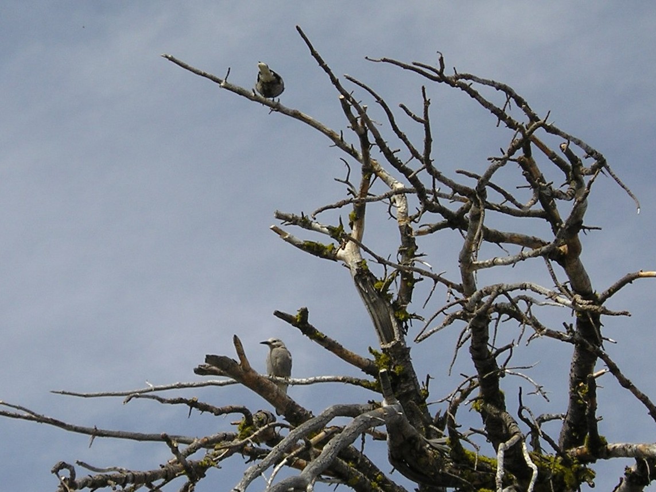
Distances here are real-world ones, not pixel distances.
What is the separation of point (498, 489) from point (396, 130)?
265 centimetres

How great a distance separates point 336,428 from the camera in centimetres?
701

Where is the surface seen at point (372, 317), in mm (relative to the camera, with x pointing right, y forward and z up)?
(405, 7993, -657)

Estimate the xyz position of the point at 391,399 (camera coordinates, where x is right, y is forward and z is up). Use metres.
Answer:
(0.47, 6.53, -1.15)

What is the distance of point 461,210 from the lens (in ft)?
24.9

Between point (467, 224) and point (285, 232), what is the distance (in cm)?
179

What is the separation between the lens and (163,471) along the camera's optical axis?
6501 mm

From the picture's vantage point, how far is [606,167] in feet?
22.6

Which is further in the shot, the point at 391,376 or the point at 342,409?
the point at 391,376

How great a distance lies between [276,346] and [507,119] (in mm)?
5810

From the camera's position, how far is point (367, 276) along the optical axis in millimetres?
8079

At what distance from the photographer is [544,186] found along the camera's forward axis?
23.5 ft

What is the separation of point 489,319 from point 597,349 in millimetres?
988

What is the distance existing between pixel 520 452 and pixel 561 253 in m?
1.70

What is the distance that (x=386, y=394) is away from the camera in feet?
21.3

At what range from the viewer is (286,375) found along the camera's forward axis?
11.6 meters

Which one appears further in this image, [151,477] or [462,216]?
[462,216]

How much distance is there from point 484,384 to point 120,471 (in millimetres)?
3151

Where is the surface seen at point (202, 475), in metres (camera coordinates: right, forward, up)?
(-0.92, 6.40, -1.68)

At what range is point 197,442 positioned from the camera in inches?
263

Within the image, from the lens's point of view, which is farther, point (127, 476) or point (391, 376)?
point (391, 376)
